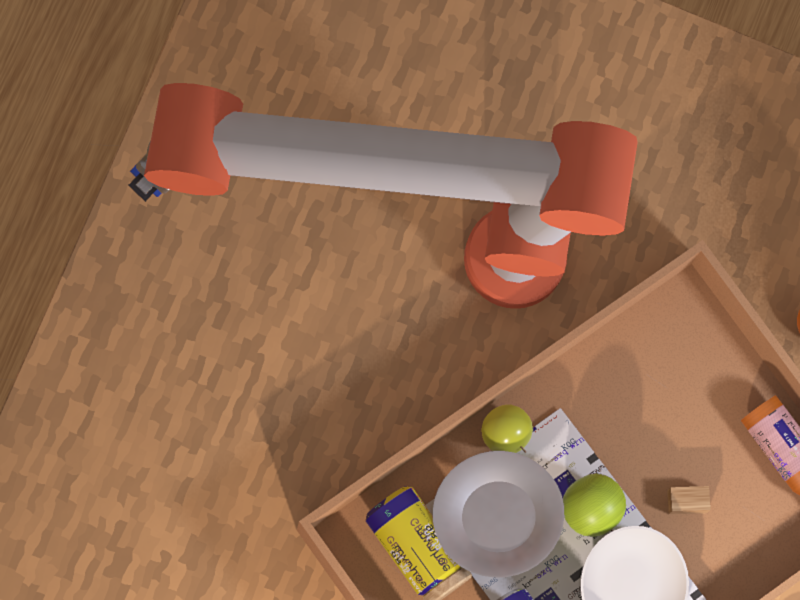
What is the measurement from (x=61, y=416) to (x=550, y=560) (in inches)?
24.17

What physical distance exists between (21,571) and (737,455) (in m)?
0.878

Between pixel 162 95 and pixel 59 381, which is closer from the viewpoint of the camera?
pixel 162 95

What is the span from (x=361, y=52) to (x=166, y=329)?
42.7 centimetres

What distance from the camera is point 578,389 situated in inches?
156.02

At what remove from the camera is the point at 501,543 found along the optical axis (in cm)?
385.3

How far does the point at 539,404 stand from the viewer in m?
3.955

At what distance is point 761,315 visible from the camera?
4.002 m

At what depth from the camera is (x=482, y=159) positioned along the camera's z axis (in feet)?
11.678

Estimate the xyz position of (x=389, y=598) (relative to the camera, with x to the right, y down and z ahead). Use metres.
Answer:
(-0.013, 0.358, 3.892)

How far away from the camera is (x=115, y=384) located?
392.6 centimetres

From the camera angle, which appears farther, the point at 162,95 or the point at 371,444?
the point at 371,444

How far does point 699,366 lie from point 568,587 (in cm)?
32.2

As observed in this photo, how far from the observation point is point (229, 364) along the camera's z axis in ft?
12.932

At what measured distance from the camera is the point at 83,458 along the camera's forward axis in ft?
12.810

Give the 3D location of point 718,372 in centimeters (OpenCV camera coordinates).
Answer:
(39.0, 8.9, 398.0)
